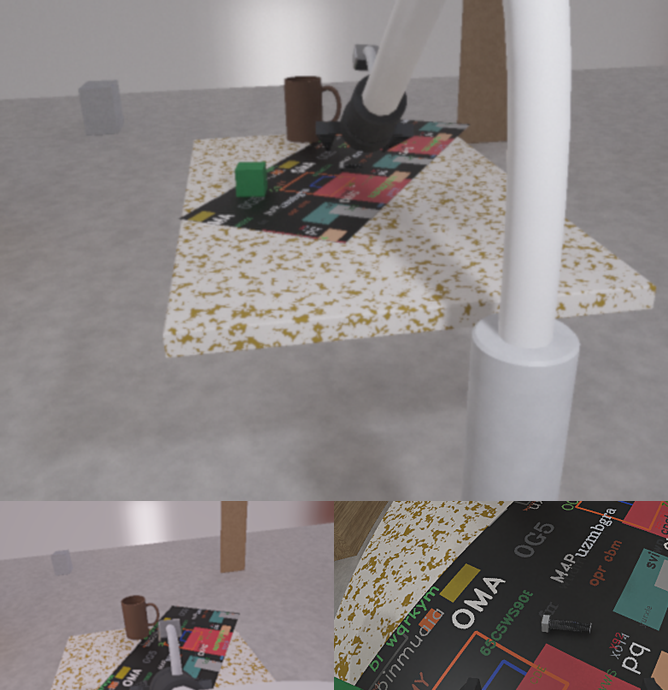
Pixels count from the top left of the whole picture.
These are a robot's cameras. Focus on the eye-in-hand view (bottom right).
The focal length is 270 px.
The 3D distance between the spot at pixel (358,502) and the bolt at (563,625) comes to 1751 millimeters.
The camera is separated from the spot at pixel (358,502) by 1495 millimeters.
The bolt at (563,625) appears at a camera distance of 188 millimeters.
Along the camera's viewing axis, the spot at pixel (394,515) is 369 millimeters out.
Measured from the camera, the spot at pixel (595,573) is 216 millimeters away.
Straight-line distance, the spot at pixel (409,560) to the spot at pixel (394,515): 122 millimeters.
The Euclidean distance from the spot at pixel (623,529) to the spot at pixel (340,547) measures 1679 millimeters.
